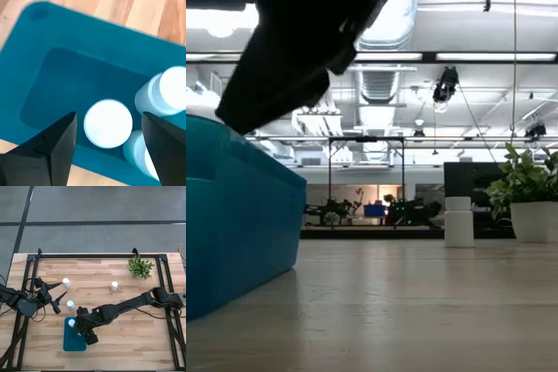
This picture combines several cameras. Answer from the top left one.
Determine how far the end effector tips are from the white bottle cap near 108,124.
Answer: 19mm.
